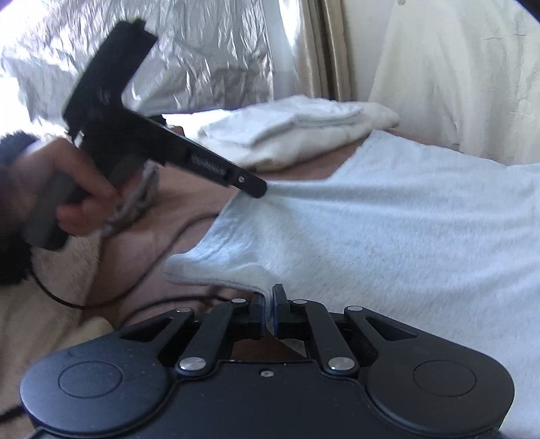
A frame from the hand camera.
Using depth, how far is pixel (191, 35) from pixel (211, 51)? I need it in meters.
0.114 m
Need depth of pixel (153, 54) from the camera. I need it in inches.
26.4 in
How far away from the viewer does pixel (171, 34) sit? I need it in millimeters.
675 mm
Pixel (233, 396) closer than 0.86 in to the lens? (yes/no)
No
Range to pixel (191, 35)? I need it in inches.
28.1 in
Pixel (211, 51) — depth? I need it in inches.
31.0 in
